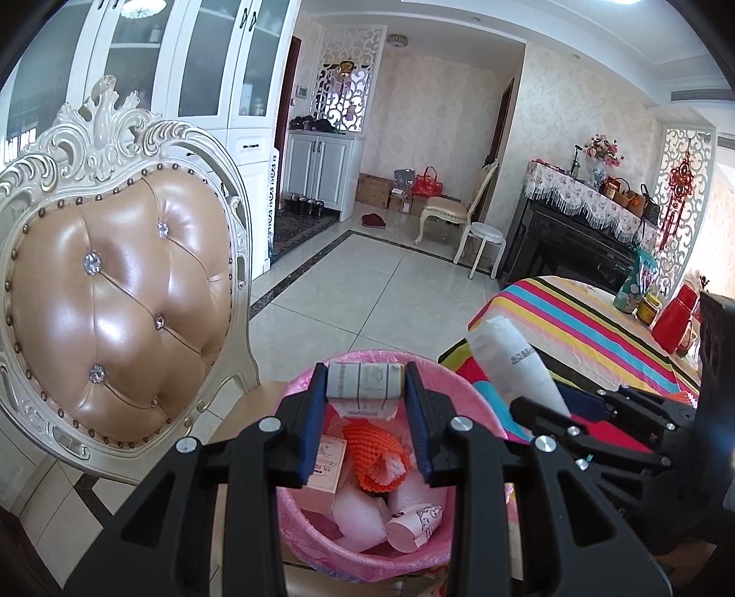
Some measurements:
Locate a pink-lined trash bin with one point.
column 303, row 542
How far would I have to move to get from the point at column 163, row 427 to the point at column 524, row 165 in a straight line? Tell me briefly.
It comes to 297.2 centimetres.
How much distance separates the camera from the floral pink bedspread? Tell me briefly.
This image doesn't seem to have a floral pink bedspread in it.
